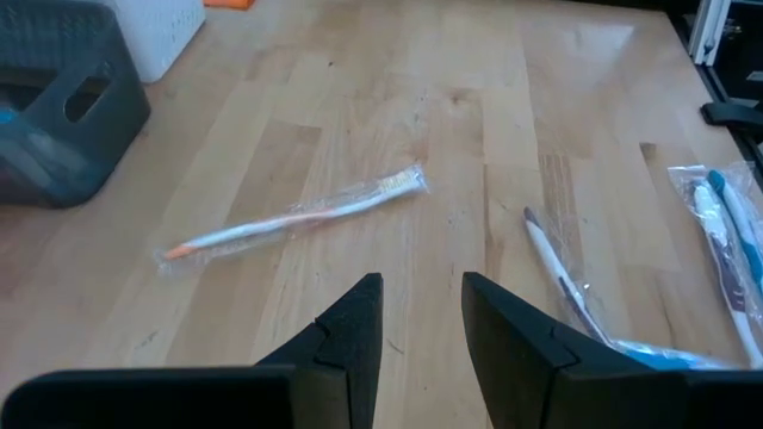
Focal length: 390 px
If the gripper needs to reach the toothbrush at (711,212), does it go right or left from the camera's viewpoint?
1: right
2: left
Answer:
1
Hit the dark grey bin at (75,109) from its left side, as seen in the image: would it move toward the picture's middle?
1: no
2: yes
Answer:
2
